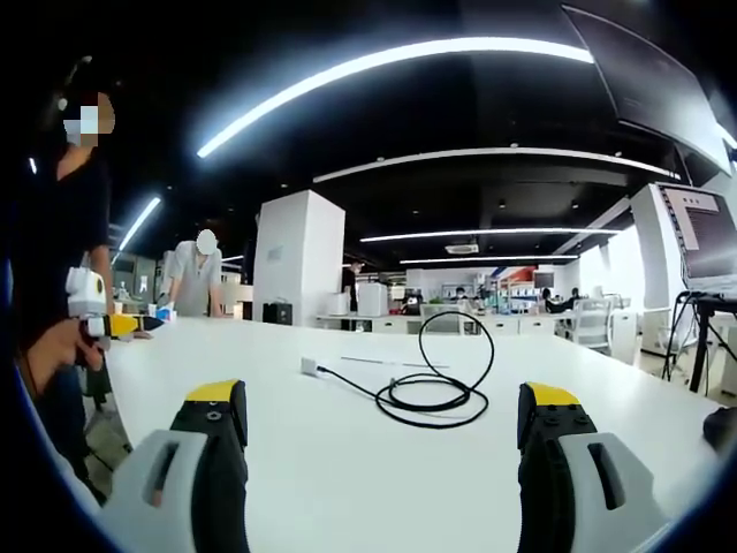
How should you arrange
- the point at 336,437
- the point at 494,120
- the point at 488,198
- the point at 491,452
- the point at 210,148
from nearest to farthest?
the point at 491,452
the point at 336,437
the point at 210,148
the point at 494,120
the point at 488,198

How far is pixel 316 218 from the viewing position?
3641 mm

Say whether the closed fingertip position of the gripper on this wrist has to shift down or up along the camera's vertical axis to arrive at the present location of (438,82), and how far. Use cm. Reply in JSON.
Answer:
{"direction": "up", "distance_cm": 208.7}

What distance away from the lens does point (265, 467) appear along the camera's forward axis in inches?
6.40

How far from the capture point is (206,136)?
202.7 centimetres

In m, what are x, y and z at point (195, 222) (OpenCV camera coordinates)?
(-4.187, -1.354, 4.212)

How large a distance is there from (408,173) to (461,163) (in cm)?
84.0

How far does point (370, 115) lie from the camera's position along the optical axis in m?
2.293

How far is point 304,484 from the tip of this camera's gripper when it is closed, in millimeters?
144

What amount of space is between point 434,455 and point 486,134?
3356 mm

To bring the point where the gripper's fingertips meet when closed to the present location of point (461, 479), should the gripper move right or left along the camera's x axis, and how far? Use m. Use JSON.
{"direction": "right", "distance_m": 0.061}

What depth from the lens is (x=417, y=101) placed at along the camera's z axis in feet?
6.840

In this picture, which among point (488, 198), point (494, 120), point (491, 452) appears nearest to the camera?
point (491, 452)

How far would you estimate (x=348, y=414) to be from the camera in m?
0.310

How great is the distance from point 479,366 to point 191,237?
6713 mm

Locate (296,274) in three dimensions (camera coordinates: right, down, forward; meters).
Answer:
(-1.186, -0.111, 3.321)

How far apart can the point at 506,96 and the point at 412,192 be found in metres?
2.449

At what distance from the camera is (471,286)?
231.61 inches

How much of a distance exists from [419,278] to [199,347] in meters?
6.024

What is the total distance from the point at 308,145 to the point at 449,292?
4.731 meters

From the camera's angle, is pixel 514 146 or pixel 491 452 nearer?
pixel 491 452

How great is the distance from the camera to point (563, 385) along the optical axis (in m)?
0.324

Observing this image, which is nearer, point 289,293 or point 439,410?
point 439,410

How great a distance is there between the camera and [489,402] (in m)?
0.323

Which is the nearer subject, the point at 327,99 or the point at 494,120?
the point at 327,99

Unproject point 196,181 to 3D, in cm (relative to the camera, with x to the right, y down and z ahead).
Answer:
(-303.3, -167.4, 289.9)

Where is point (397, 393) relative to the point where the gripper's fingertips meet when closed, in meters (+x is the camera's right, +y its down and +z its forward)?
(0.021, 0.140, 0.269)
